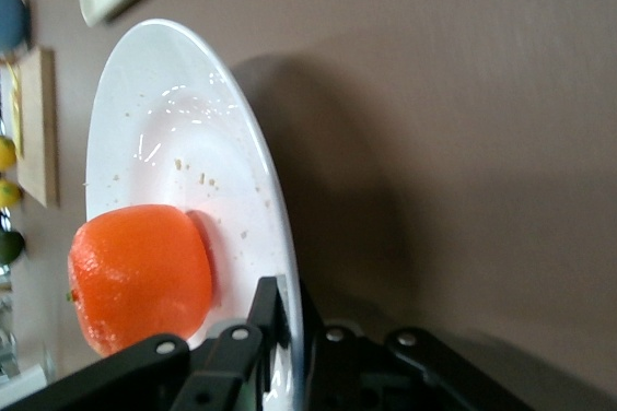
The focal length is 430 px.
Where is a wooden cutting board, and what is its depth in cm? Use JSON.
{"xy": [37, 176], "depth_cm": 69.1}
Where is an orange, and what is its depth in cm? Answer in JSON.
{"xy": [140, 274], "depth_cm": 17.7}
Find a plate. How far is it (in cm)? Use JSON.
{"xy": [176, 140], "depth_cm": 23.1}
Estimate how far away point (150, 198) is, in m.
0.256
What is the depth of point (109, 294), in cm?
17.1
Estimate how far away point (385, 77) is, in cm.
15.5
